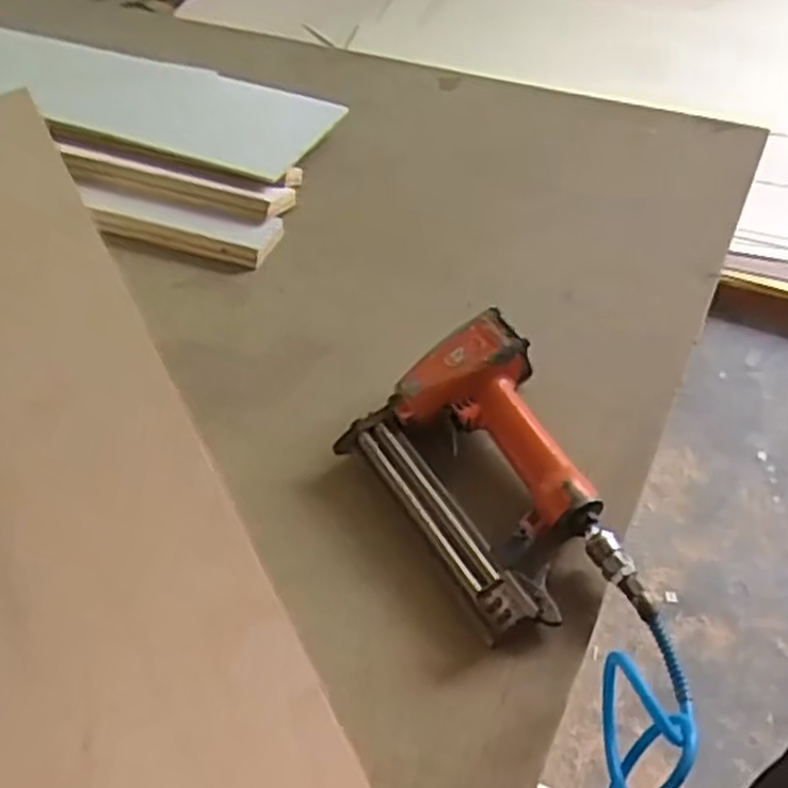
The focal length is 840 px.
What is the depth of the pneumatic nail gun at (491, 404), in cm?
64.2
